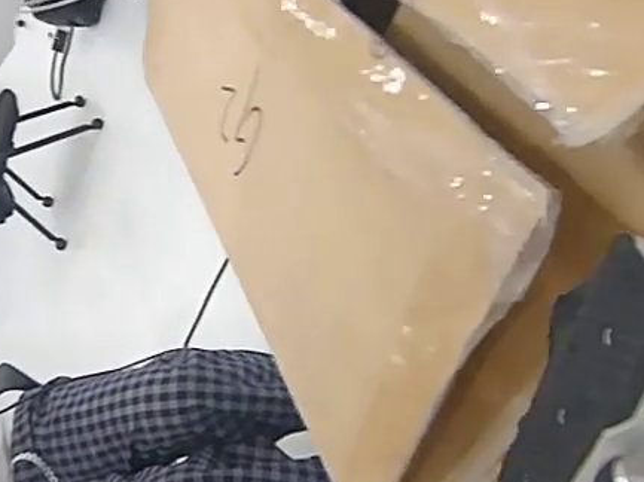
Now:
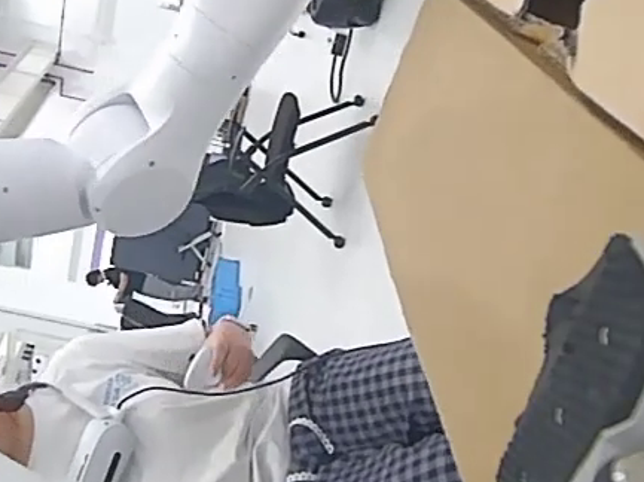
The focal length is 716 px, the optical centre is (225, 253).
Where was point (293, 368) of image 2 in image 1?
[14, 399]
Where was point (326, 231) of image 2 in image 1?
[47, 233]
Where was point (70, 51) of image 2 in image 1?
out of view
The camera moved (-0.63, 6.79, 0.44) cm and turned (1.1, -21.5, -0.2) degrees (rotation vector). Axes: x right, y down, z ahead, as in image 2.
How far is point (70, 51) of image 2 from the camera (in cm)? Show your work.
Match in image 1: out of view, so can't triangulate
Depth by eye ≈ 642.5 cm
